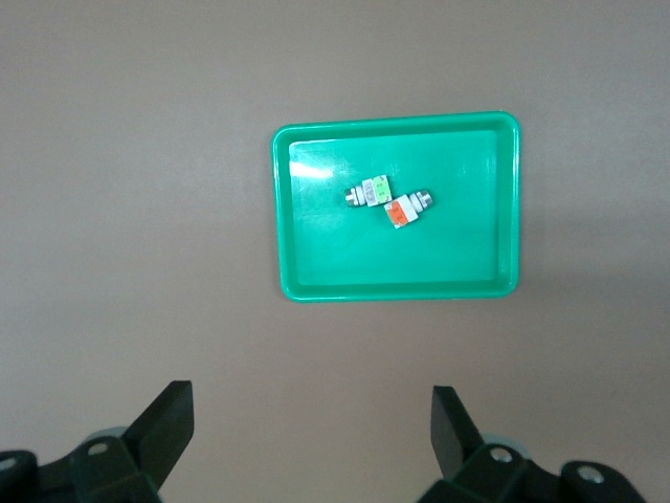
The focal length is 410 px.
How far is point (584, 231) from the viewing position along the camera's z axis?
57.1 centimetres

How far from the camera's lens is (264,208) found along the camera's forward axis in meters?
0.602

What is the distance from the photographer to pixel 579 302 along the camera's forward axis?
23.14 inches

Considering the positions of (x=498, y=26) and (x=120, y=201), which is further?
(x=120, y=201)

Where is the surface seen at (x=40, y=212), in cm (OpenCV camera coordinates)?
(-46.7, -6.9, 62.9)

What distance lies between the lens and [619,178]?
556 mm

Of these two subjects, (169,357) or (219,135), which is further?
(169,357)

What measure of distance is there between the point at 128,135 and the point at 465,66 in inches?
19.47

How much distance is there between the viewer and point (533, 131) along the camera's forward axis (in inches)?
21.86

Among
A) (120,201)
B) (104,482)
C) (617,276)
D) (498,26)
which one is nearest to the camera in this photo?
(104,482)

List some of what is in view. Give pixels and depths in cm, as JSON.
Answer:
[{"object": "green tray", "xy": [283, 209], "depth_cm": 58.3}]

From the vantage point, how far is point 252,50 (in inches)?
22.33

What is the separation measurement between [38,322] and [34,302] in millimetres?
34

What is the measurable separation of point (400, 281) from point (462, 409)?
47.4 cm

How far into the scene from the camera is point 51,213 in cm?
62.8

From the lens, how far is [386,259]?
0.599 meters

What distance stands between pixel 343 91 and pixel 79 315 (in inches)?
21.48

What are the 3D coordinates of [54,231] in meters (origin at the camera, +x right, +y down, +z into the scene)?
(-0.446, -0.039, 0.633)
